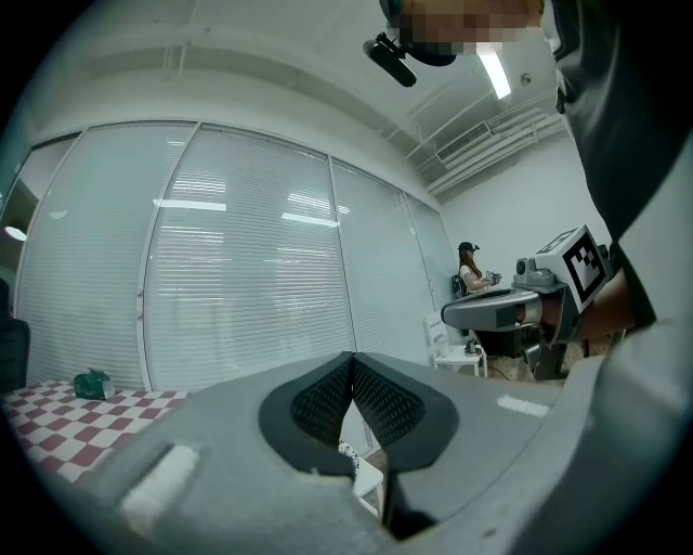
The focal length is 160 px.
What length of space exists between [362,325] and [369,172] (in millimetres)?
1556

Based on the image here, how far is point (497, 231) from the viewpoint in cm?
186.3

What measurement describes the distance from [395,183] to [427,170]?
4.237ft

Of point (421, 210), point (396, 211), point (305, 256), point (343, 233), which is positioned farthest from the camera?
point (421, 210)

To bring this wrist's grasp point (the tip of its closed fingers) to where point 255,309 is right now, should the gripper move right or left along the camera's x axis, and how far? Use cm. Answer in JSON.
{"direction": "left", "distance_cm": 47.0}

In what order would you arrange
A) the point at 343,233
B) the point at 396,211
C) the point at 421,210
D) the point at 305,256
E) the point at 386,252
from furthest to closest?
the point at 421,210
the point at 396,211
the point at 386,252
the point at 343,233
the point at 305,256

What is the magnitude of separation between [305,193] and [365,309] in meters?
0.94

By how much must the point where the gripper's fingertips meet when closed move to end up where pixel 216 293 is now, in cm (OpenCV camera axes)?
(-63.3, 4.2, 53.5)

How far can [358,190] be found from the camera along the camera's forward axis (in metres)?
1.45

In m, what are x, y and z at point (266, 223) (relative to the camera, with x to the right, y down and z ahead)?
(-0.480, -0.291, 0.882)

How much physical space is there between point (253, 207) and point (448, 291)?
7.350ft

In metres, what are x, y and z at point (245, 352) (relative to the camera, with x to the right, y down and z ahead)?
(-0.485, 0.377, 0.648)

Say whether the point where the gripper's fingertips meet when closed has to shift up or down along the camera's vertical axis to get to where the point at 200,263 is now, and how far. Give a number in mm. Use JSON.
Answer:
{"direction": "up", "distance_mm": 97}

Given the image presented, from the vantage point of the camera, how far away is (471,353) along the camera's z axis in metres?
1.13

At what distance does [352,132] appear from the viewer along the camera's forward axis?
69.22 inches

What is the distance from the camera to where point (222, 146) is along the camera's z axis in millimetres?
801

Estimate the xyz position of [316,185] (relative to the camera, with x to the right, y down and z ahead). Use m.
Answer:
(-0.247, -0.685, 1.179)

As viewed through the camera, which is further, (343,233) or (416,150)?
(416,150)

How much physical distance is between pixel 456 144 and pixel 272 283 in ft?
10.05

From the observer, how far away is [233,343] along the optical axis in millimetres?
631

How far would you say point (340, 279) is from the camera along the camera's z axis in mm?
1067

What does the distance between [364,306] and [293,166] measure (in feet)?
3.92

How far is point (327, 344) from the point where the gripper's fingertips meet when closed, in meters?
0.87

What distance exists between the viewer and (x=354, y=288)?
3.607 feet

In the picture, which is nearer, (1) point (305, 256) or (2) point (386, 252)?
(1) point (305, 256)

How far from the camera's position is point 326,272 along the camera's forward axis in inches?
40.28

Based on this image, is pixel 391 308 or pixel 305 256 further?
pixel 391 308
